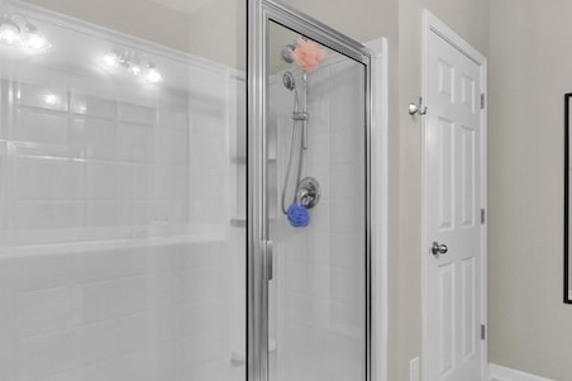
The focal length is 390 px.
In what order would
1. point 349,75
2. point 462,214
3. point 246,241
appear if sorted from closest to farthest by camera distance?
point 246,241, point 349,75, point 462,214

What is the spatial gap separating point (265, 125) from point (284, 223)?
360 millimetres

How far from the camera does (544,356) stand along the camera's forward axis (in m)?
2.16

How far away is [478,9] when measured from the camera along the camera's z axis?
2355 mm

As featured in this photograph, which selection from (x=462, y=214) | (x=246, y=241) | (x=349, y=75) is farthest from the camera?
(x=462, y=214)

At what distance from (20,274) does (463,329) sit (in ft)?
6.79

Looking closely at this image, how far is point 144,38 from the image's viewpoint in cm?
151

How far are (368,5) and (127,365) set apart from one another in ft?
5.83

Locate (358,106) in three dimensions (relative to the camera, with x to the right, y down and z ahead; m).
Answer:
(0.32, -0.36, 1.72)

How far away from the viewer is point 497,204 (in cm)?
240

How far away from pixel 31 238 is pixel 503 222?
241 centimetres

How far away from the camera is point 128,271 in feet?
4.94

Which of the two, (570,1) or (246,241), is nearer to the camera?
(246,241)

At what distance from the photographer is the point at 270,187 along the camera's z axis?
1.39 m

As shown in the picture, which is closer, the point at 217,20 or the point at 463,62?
the point at 217,20

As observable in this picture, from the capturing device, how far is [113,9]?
4.97 feet

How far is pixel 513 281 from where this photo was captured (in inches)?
91.3

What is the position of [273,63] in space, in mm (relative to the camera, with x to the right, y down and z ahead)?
(-35, -433, 1401)

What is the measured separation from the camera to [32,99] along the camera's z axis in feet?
4.33

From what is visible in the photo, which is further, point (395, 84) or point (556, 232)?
point (556, 232)

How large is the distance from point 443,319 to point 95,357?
5.16ft

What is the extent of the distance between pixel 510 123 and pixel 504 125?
4 centimetres

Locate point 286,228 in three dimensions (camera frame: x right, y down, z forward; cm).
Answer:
(1, 14, 147)
